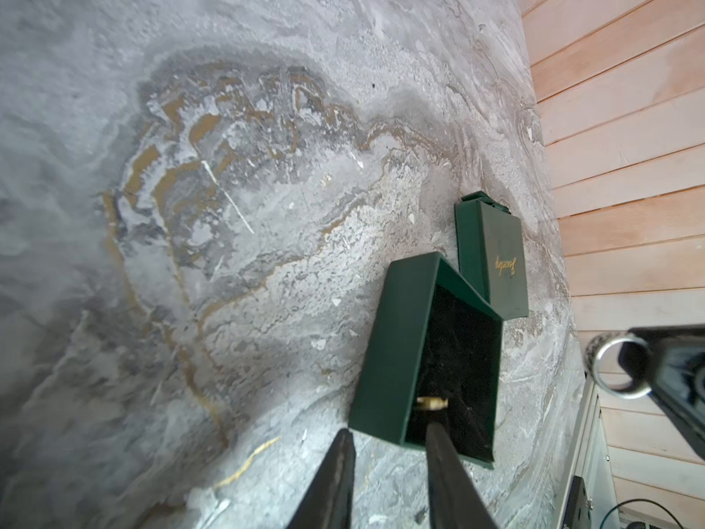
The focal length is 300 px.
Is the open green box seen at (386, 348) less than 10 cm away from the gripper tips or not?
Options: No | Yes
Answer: Yes
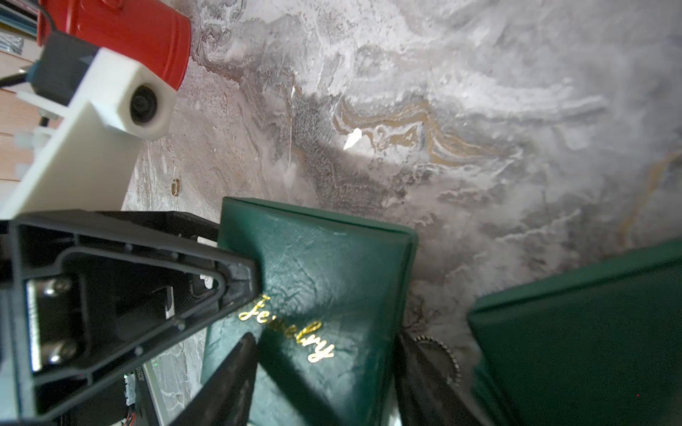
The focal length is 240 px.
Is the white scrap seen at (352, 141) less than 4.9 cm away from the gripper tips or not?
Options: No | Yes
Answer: No
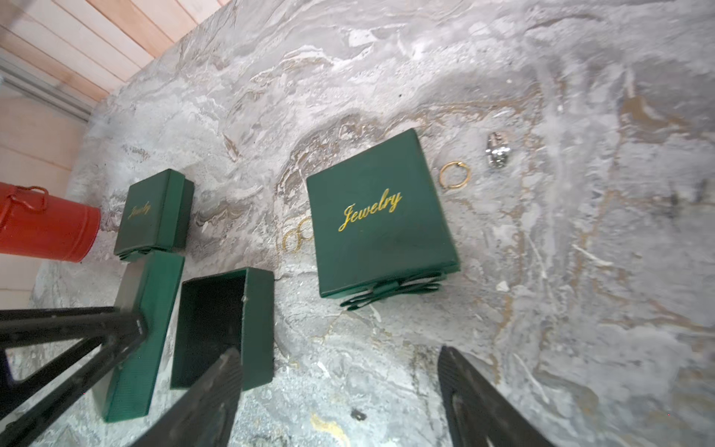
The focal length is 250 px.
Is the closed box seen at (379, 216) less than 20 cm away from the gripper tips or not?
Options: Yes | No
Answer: Yes
